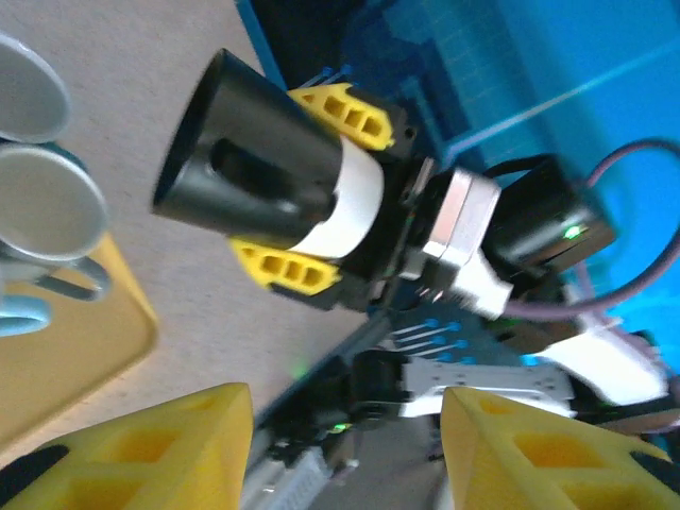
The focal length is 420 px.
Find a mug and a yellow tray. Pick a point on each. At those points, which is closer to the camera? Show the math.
Mug: at (53, 207), depth ~ 29.1 cm
Yellow tray: at (53, 366), depth ~ 33.2 cm
Depths: 29.1 < 33.2
Answer: mug
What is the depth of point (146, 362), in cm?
40.0
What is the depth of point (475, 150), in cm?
71.7
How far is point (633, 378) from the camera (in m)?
0.408
